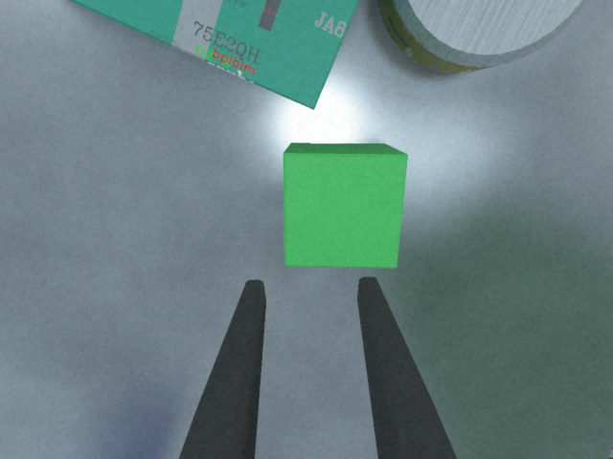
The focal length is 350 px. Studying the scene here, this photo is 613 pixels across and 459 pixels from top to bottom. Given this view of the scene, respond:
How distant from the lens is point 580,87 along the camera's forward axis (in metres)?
0.176

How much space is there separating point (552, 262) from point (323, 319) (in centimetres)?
14.2

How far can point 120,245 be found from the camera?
0.690 ft

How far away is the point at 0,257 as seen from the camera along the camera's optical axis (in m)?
0.215

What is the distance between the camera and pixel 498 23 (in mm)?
137

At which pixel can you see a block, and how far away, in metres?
(343,205), 0.147 metres

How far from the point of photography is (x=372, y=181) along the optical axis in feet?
0.469

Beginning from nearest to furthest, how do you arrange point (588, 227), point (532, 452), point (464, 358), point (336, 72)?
point (336, 72)
point (588, 227)
point (464, 358)
point (532, 452)

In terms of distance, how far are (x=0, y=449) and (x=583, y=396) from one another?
1.413ft

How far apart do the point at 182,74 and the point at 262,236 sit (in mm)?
96

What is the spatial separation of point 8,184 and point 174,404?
177mm

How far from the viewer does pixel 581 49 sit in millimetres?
170

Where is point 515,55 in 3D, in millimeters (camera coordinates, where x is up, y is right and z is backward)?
(71, 86, -143)

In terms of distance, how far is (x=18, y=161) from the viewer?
19.5cm

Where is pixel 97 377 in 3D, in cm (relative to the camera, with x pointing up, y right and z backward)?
(-10.3, -14.6, -24.3)

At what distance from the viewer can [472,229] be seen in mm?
202

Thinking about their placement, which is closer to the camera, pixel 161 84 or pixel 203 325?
pixel 161 84

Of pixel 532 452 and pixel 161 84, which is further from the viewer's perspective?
pixel 532 452
